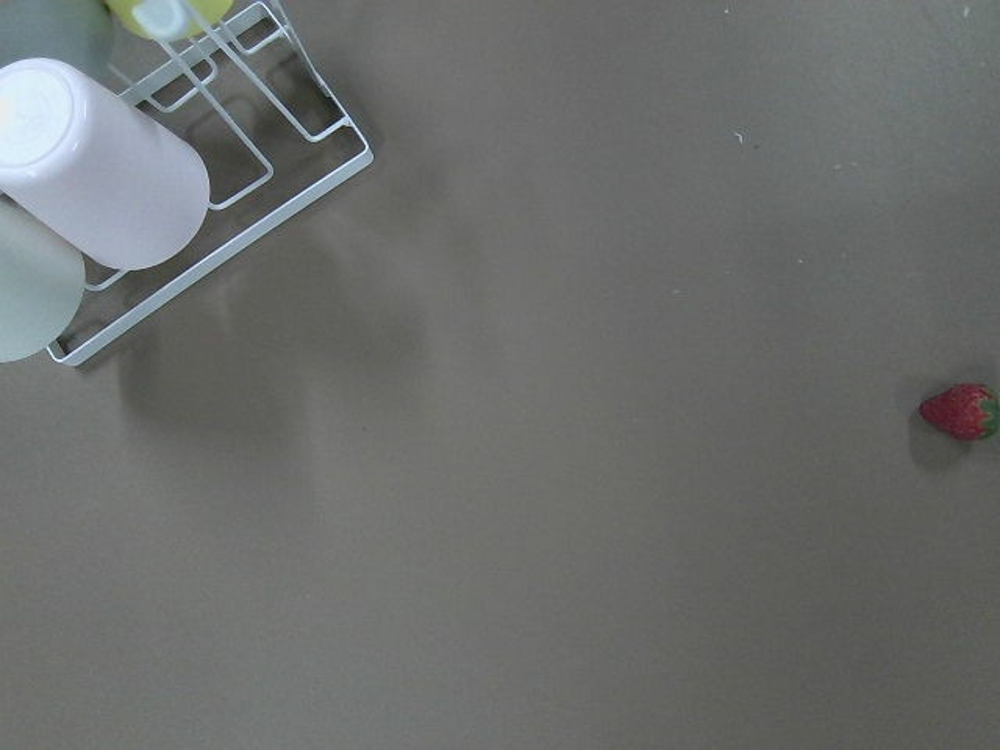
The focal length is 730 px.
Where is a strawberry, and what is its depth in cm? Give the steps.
Position in the image: (966, 410)
Edge pixels: (959, 385), (959, 439)
Apparent size = 439 - 385 = 54 px
True size ≈ 2.9 cm
Depth = focal length × true size / apparent size = 730 × 2.9 / 54 = 39.2 cm
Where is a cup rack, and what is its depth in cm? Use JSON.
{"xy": [269, 27], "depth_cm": 47.5}
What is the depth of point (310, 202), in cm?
45.2
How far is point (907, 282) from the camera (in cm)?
41.9
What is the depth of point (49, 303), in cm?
34.5
